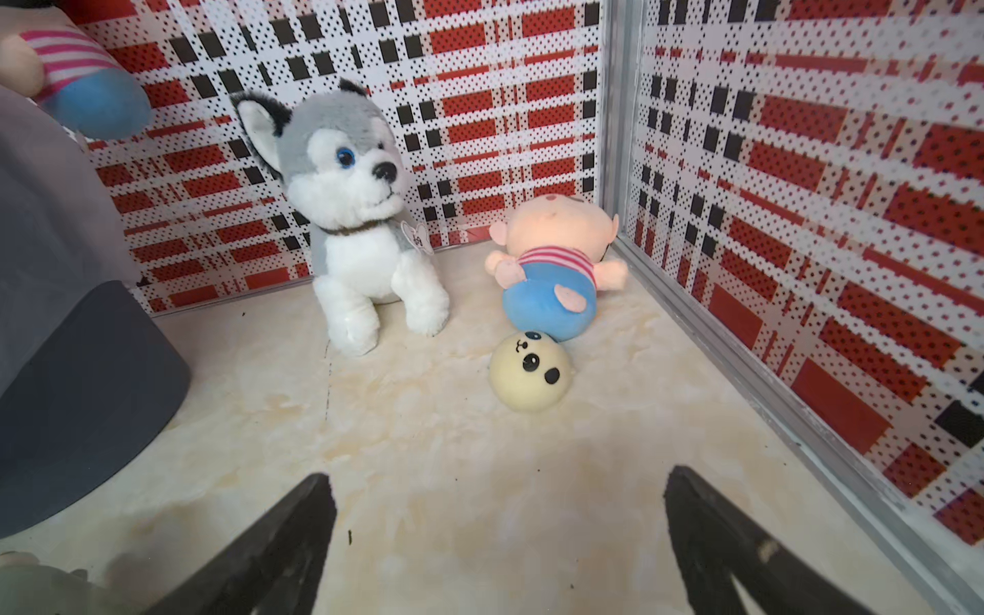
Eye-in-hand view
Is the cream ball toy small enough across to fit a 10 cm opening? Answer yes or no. Yes
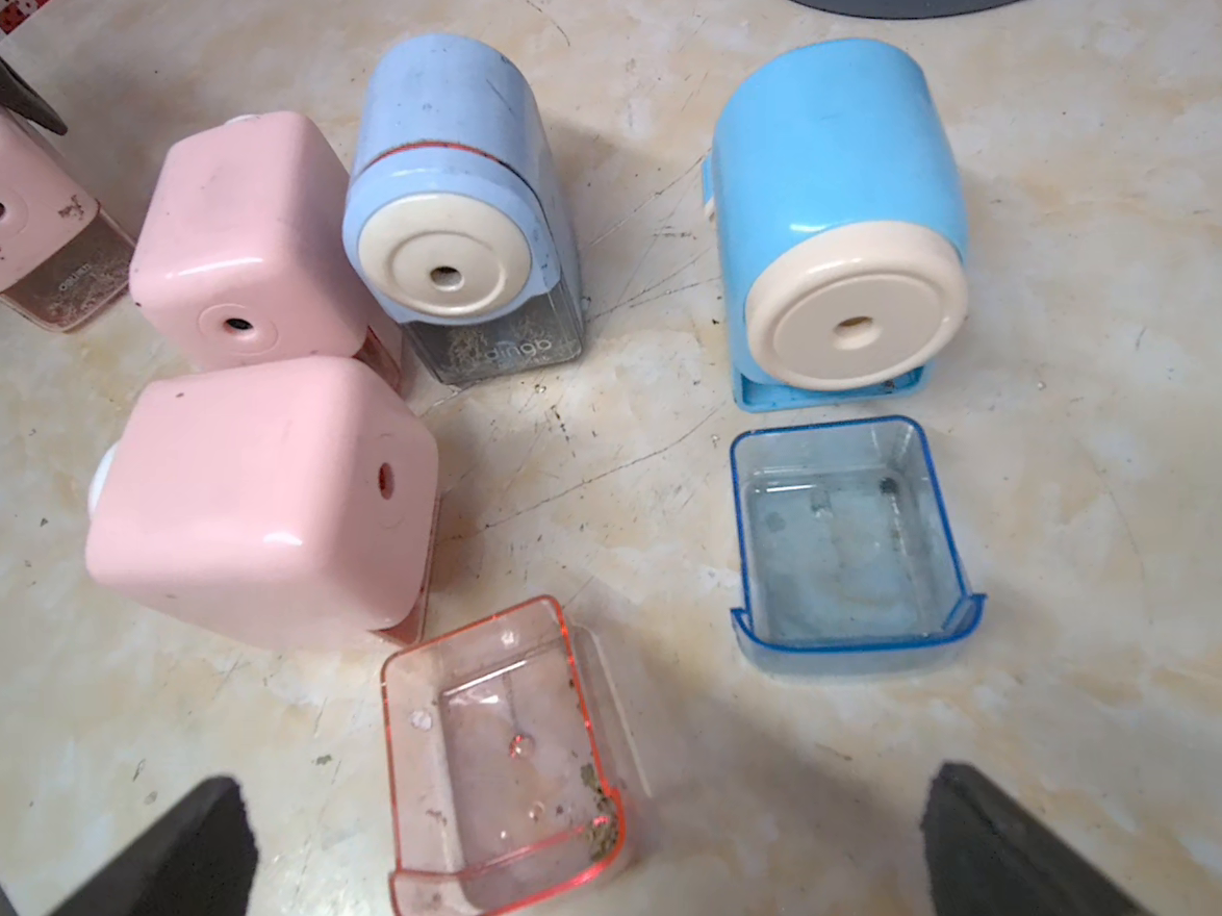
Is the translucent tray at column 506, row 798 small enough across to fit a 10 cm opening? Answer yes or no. Yes
